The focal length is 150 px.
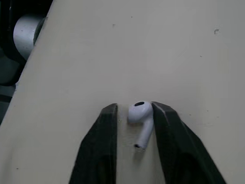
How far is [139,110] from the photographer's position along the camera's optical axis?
9.3 centimetres

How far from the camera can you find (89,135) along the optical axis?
7.0cm

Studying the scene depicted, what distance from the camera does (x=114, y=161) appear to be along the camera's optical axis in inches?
2.72

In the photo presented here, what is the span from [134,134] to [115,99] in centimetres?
2.7

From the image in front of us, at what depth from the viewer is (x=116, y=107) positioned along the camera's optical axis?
97mm

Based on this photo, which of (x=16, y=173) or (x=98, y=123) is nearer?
(x=98, y=123)

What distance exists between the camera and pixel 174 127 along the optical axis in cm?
6.9

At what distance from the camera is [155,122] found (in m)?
0.088

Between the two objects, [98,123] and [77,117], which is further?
[77,117]

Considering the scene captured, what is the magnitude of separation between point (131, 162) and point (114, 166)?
27mm

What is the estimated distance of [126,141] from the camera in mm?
95

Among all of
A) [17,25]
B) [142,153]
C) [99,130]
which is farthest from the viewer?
[17,25]

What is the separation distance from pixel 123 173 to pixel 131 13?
0.385ft

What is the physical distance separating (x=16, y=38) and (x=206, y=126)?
0.810 ft

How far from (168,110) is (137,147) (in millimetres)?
31

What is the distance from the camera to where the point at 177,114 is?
75mm

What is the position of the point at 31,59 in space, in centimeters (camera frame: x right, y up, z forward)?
(-7.0, 2.5, 11.4)

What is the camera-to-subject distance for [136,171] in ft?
0.300

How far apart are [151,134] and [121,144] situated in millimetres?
20

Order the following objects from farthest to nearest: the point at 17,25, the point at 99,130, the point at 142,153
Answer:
the point at 17,25 → the point at 142,153 → the point at 99,130

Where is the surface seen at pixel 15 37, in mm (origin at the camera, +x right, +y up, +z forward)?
(-147, 74, 201)

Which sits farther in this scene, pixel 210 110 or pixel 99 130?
pixel 210 110

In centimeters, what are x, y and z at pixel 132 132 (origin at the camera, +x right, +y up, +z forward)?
(0.6, -2.5, 9.5)
